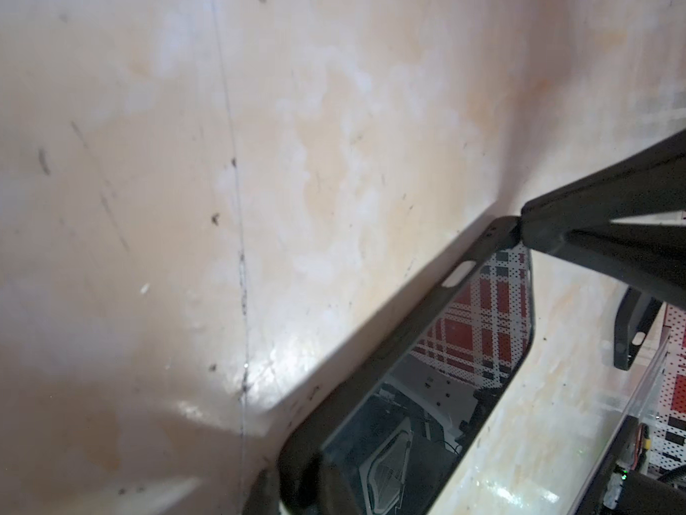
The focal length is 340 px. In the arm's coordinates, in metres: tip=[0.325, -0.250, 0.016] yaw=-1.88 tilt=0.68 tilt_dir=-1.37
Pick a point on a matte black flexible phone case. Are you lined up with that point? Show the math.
Matte black flexible phone case: at (424, 330)
Where the gripper would land if it went straight down: (295, 488)
Gap right in the picture ≈ 0.055 m
Gap up in the picture ≈ 0.033 m
Picture right, in the arm's axes = (cos(yaw), sin(yaw)) = (cos(-1.88), sin(-1.88)) = (-0.304, -0.953)
Picture up, in the arm's axes = (-sin(yaw), cos(yaw)) = (0.953, -0.304)
Move = gap right × picture right + gap up × picture up = 0.055 × (-0.304, -0.953) + 0.033 × (0.953, -0.304) = (0.015, -0.062) m
Target = tip + move = (0.325, -0.250) + (0.015, -0.062) = (0.340, -0.312) m
Distance to move = √(0.015² + (-0.062)²) = 0.064 m
Lined up (within 0.02 m)? 0.064 ≥ 0.02, so no
